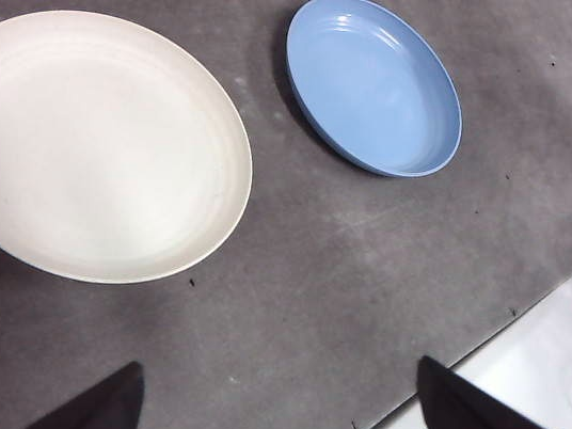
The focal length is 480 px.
TCP to the white plate near <88, 144> along tool axis	23.6 cm.
planar gripper move to the white plate near <88, 144>	Left by 13.5 cm / up by 2.6 cm.
